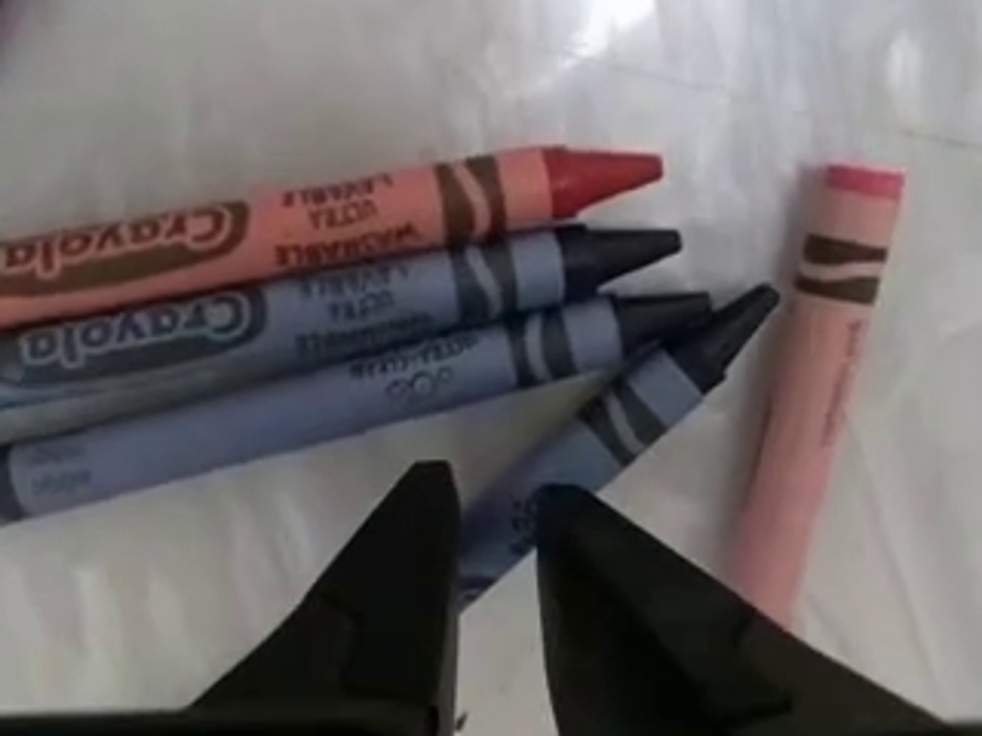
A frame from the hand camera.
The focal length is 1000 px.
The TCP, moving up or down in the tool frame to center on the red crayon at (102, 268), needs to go 2.7 cm up.
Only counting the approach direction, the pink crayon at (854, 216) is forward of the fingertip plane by 2.2 cm.
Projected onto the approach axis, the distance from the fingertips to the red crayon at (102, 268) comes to 0.7 cm.
